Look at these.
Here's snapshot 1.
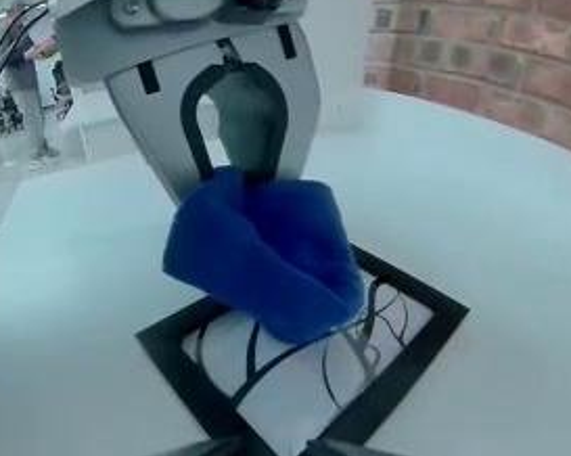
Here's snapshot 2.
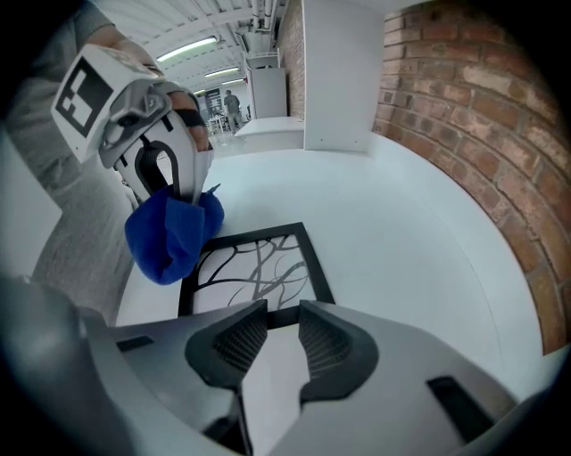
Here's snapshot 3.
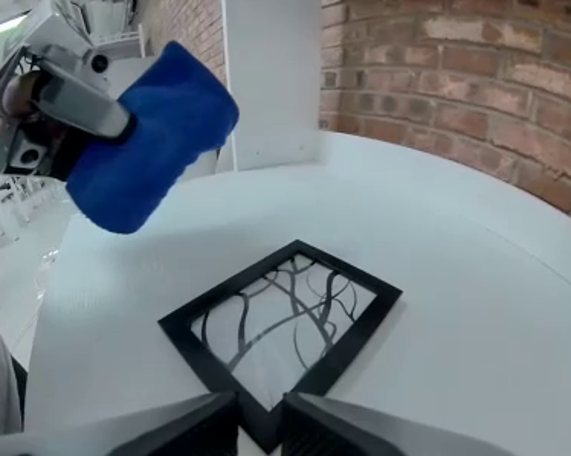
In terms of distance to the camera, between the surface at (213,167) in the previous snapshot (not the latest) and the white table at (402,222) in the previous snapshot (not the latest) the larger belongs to the surface at (213,167) in the previous snapshot (not the latest).
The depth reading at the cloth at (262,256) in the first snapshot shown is 4.6in.
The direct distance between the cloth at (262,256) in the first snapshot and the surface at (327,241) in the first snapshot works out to 1.5in.
